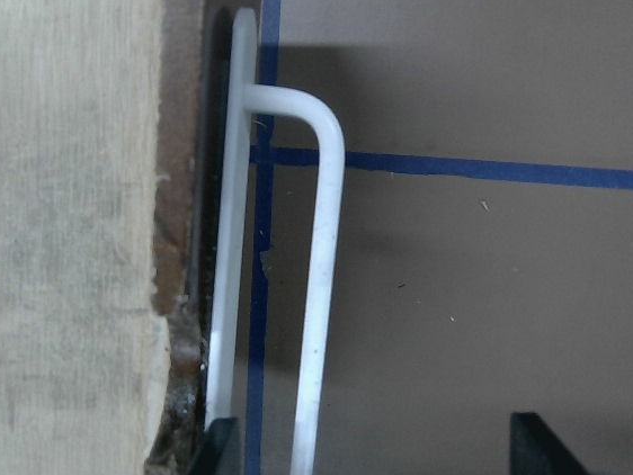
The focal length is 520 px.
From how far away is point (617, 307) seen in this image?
0.889ft

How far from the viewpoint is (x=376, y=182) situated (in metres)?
0.283

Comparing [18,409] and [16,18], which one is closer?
[16,18]

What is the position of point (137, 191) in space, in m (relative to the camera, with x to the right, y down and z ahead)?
(-0.064, -0.016, 0.189)

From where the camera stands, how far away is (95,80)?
18.4 centimetres

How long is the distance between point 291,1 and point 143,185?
0.483 ft

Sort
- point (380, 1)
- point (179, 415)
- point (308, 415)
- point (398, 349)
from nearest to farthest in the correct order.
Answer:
point (179, 415)
point (308, 415)
point (380, 1)
point (398, 349)

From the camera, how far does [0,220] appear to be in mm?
193

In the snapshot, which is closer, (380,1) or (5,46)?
(5,46)

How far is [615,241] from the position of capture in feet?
0.877

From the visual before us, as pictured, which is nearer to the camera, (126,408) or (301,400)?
(301,400)

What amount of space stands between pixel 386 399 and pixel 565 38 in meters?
0.214

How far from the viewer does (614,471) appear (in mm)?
282

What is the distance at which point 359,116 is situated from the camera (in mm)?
280

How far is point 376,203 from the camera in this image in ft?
0.933

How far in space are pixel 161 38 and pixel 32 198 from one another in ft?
0.349

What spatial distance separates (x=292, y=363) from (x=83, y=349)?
5.18 inches

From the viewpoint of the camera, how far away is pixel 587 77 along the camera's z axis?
0.850ft

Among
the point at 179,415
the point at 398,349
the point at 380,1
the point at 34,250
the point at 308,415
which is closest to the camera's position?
the point at 179,415

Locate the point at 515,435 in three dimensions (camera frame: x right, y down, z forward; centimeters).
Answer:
(5.5, 5.5, 14.2)

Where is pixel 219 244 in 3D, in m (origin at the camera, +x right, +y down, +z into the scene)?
(-0.027, 0.002, 0.144)

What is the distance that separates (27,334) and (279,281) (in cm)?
13.3

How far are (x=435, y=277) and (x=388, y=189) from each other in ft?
0.179
